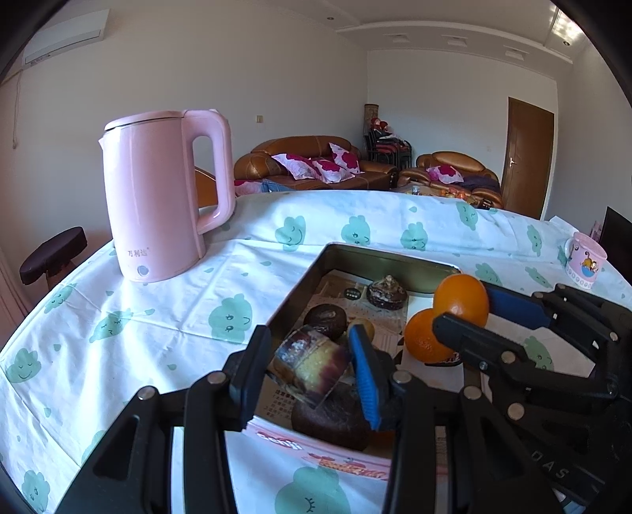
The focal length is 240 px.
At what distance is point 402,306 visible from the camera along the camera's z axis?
0.756ft

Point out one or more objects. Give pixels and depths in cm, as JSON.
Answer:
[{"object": "cut purple-and-yellow fruit chunk", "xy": [310, 366], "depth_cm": 9.4}, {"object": "metal tray", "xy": [379, 257], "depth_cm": 25.1}, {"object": "white cloth", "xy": [166, 316], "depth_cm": 21.8}]

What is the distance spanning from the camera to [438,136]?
3151 mm

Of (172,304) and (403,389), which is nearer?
(403,389)

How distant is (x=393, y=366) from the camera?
3.31 inches

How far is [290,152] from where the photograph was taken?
93.64 inches

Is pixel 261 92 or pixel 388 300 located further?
pixel 261 92

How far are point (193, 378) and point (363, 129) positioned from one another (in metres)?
4.585

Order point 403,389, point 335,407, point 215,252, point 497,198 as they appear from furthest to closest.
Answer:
1. point 497,198
2. point 215,252
3. point 335,407
4. point 403,389

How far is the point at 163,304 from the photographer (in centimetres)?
23.4

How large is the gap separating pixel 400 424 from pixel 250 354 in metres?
0.061

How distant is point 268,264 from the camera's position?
29.9 cm

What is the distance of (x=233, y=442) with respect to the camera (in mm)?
122

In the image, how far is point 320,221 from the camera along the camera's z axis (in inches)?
13.95

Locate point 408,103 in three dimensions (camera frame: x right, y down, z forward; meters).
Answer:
(1.706, -2.880, 3.175)

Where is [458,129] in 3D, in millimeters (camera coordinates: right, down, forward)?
(2443, -2303, 2887)

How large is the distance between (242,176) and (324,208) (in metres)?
2.118

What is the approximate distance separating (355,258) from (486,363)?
0.194 m
